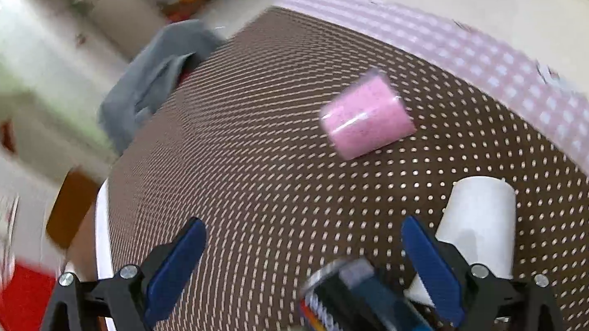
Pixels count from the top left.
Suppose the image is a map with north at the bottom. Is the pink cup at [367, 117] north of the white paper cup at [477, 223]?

no

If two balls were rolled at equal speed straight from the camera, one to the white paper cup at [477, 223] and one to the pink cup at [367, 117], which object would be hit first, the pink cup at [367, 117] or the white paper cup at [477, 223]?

the white paper cup

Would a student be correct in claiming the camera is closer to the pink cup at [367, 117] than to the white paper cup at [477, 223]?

no

